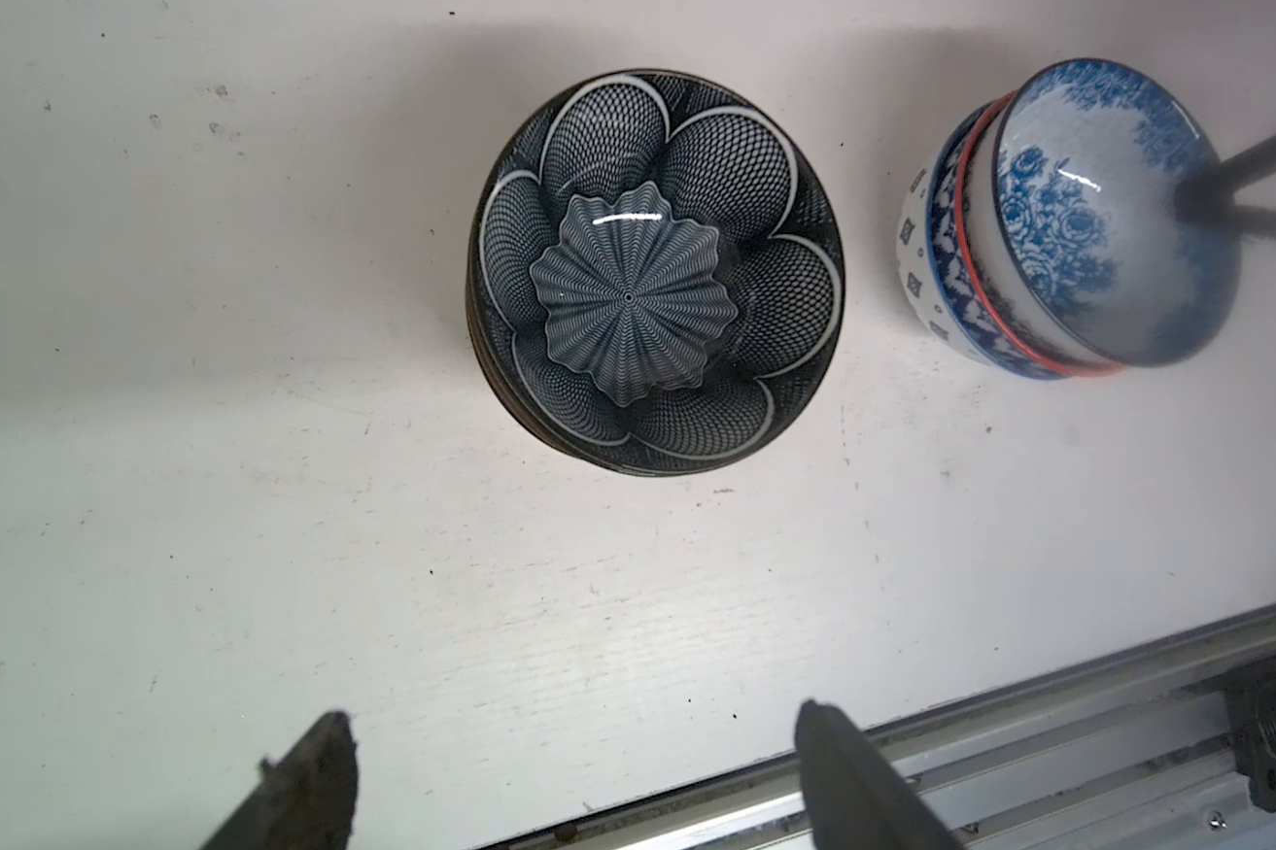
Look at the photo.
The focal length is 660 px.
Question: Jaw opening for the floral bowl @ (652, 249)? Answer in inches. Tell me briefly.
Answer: The width of the floral bowl @ (652, 249) is 4 in.

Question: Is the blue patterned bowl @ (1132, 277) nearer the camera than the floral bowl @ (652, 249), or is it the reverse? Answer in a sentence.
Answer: In this photo, of the blue patterned bowl @ (1132, 277) and the floral bowl @ (652, 249), the one closer to the camera is the floral bowl.

